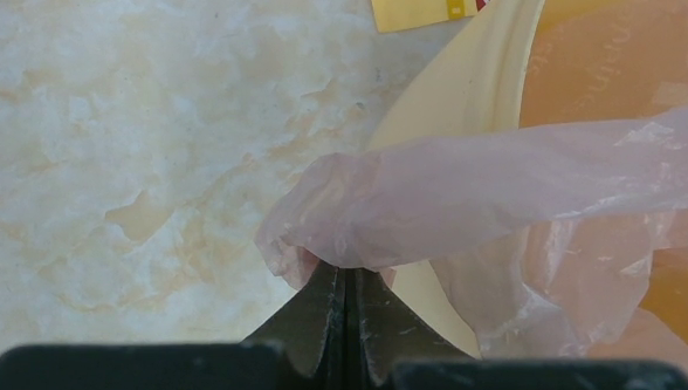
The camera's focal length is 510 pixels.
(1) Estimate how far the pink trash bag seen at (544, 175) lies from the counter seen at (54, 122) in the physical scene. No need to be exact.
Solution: 314 millimeters or so.
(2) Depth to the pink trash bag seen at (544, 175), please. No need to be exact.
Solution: The camera is 112 millimeters from the pink trash bag seen at (544, 175).
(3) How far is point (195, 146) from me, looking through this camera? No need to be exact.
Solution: Roughly 337 millimeters from the viewpoint.
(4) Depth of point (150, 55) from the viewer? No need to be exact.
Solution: Looks like 334 millimeters.
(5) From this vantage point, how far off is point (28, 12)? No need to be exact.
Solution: Approximately 322 millimeters.
